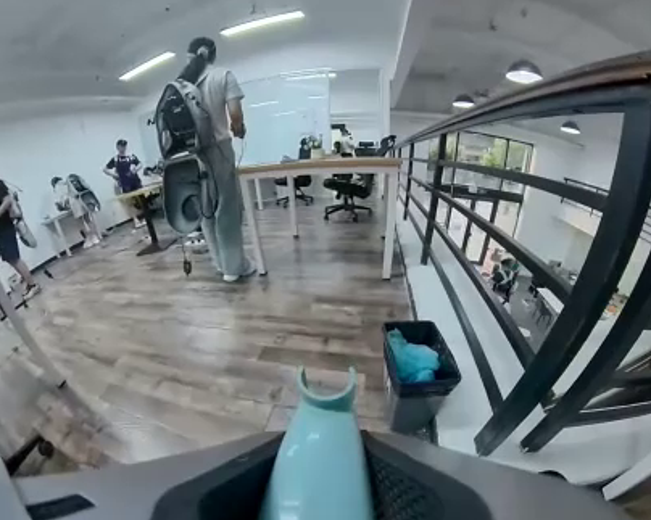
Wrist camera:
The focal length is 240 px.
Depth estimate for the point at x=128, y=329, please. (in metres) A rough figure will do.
1.3
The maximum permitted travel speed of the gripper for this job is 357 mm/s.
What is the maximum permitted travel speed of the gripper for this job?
The maximum permitted travel speed of the gripper is 357 mm/s.
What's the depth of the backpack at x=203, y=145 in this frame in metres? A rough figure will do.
1.4
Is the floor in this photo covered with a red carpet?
No, the floor has a wood-plank appearance.
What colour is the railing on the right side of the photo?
Mostly black
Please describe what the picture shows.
The picture shows a wide-angle view of a bright upper-floor room with several people, some wearing backpacks, along with tables, office chairs, a waste bin and a railing overlooking a lower level.
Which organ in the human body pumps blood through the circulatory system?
The heart
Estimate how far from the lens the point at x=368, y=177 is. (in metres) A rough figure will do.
3.1
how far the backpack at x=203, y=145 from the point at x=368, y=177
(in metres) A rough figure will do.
2.2
